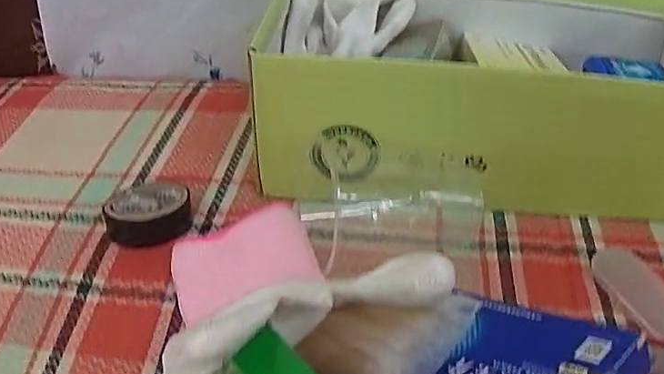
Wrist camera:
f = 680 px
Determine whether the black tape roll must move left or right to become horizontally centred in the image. right
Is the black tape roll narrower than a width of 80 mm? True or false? true
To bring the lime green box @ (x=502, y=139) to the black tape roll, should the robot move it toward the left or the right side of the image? left
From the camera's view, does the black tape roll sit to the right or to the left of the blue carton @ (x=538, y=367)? left
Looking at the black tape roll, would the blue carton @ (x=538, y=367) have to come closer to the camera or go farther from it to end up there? farther
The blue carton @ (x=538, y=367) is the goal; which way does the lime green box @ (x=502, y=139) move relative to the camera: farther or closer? closer
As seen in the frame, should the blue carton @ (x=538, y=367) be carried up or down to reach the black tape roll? up
